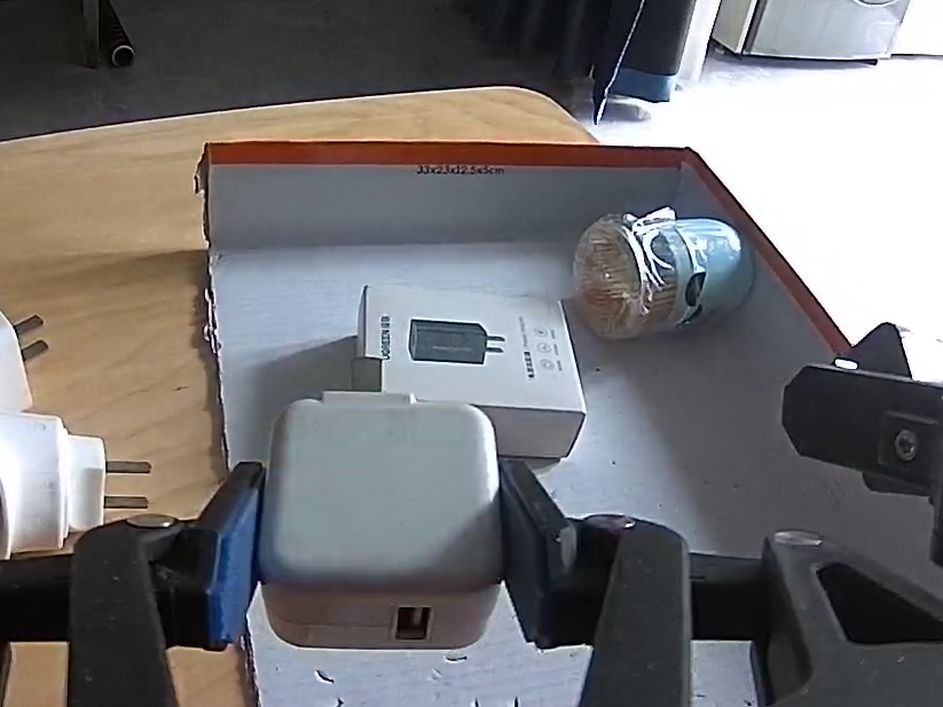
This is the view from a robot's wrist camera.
Q1. Suppose the blue toothpick jar gets carried past the white USB charger cube at 382,520 to its far side. Would it go right or left across the image?
A1. Left.

Q2. Excluding the object nearer the left edge of the view, which one remains, the blue toothpick jar or the white USB charger cube at 382,520?
A2. The blue toothpick jar.

Q3. A rangefinder aimed at the white USB charger cube at 382,520 accidentally measured the blue toothpick jar instead. Is the resulting reading for the white USB charger cube at 382,520 too high or too low?
A3. Too high.

